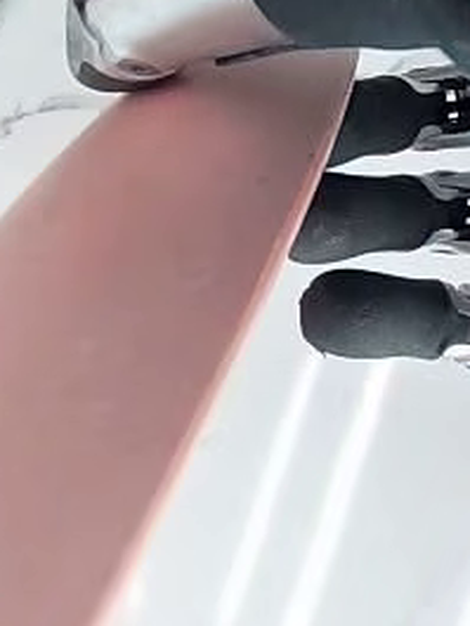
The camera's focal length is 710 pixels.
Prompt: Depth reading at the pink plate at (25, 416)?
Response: 88mm

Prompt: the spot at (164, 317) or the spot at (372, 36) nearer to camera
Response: the spot at (372, 36)

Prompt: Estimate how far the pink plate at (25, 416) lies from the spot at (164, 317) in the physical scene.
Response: 18mm

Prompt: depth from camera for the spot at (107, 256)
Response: 93mm

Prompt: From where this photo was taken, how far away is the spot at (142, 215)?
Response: 95mm

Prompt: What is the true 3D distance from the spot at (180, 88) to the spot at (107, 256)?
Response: 28mm

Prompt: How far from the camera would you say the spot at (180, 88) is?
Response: 102mm

